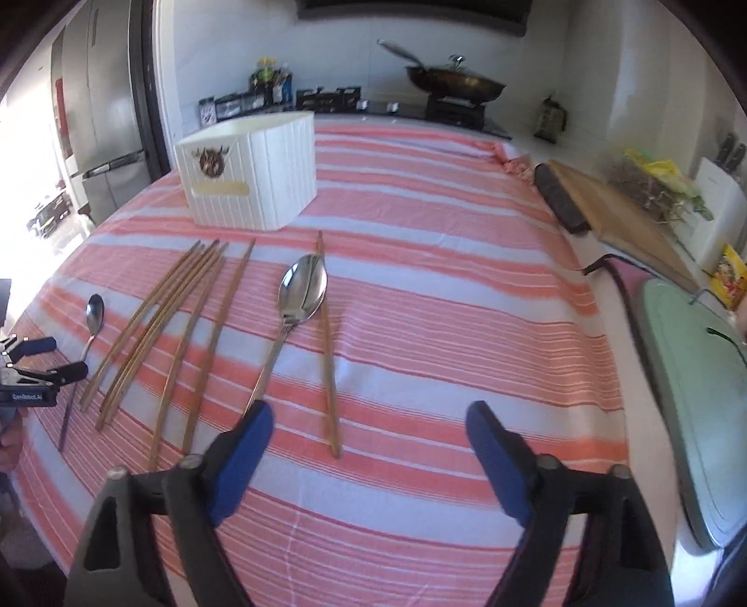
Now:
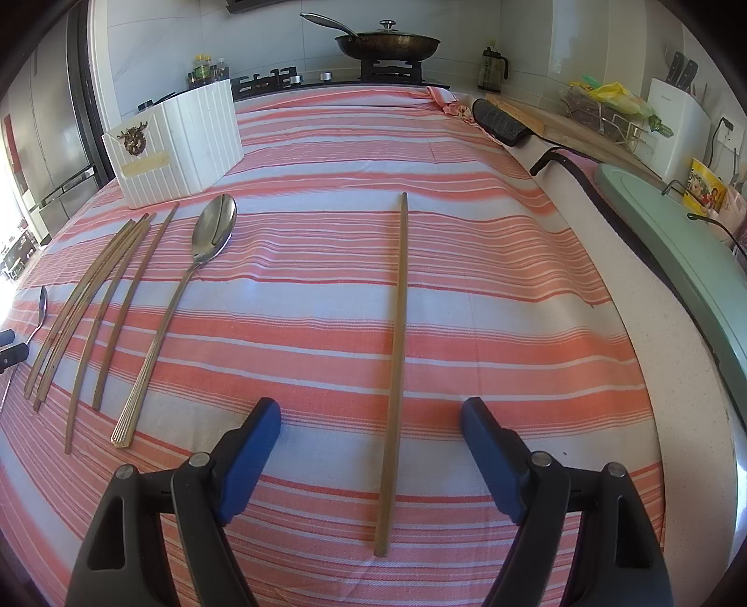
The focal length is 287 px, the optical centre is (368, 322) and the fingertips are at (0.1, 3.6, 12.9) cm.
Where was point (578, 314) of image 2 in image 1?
[594, 422]
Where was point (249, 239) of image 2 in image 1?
[338, 309]
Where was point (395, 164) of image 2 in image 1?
[466, 243]
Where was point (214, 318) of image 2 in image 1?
[311, 390]
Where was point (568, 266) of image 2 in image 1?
[596, 374]
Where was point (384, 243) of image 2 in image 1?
[457, 340]
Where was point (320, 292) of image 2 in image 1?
[406, 384]
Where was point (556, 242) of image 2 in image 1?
[591, 347]
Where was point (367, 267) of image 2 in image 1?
[443, 363]
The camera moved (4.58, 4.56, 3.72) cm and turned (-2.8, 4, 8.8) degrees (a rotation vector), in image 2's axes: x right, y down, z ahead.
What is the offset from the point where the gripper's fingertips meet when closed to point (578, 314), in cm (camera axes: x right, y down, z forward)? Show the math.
Match in image 1: (594, 422)
Lens distortion: too large to triangulate
Depth ≈ 13.5 cm
Right of the camera ≈ 12.3 cm
Down from the camera ≈ -0.5 cm
Offset = (right, down, depth) − fingertips = (12.3, -0.5, 13.5) − (0.1, 3.6, 12.9) = (12.2, -4.1, 0.6) cm
Between the fingers? no
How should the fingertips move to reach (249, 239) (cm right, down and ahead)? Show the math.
Match in image 1: (338, 309)
Lens distortion: too large to triangulate
Depth ≈ 19.6 cm
Right of the camera ≈ -8.9 cm
Down from the camera ≈ -6.3 cm
Offset = (right, down, depth) − fingertips = (-8.9, -6.3, 19.6) − (0.1, 3.6, 12.9) = (-9.0, -9.9, 6.7) cm
Between the fingers? no
